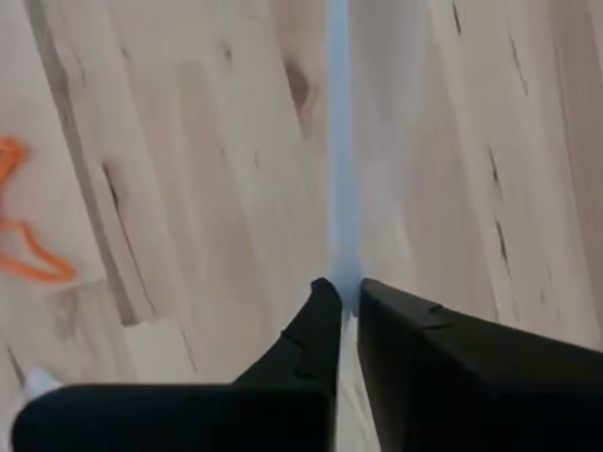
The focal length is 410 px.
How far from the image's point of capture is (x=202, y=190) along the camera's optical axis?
0.767 feet

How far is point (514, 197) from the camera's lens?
0.780 ft

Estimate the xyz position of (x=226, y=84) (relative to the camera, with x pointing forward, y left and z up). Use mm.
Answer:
(229, 42, 79)

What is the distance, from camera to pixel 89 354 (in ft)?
0.790

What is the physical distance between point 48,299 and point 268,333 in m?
0.131

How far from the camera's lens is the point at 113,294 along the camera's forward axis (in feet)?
0.781

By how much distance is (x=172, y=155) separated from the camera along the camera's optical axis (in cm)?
23.2

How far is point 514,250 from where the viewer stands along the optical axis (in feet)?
0.788

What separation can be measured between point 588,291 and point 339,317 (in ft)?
0.765

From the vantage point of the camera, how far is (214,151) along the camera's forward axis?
23.2cm

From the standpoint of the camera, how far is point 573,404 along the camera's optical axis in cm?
3.6

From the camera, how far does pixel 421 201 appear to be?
9.31 inches

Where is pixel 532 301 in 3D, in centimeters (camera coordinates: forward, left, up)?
(24.3, -13.9, -4.6)

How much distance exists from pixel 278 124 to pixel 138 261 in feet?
0.372

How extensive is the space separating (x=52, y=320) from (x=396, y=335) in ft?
0.784

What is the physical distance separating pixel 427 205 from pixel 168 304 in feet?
0.533

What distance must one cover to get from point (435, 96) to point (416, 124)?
0.019 metres

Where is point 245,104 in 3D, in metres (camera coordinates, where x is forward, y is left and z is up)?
(0.230, 0.032, 0.068)
